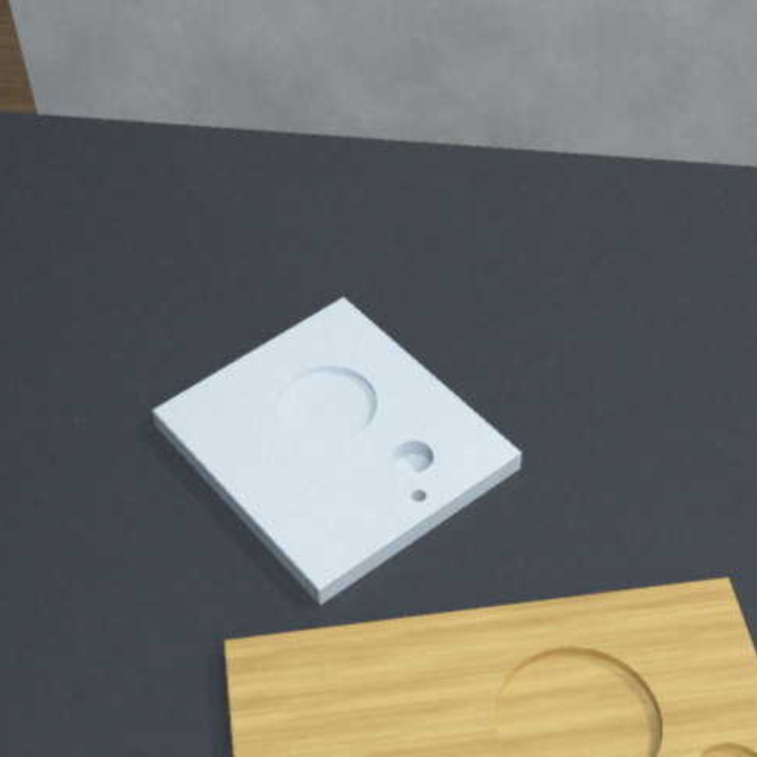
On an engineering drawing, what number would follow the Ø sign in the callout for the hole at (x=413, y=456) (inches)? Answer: 0.6 in
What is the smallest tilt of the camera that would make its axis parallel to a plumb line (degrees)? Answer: 41 deg
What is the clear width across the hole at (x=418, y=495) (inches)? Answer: 0.2 in
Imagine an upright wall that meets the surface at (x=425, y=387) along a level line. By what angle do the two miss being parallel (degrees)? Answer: 90 deg
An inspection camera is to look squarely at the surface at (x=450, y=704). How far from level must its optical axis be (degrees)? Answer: 90 deg
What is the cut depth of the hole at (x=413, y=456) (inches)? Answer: 0.3 in
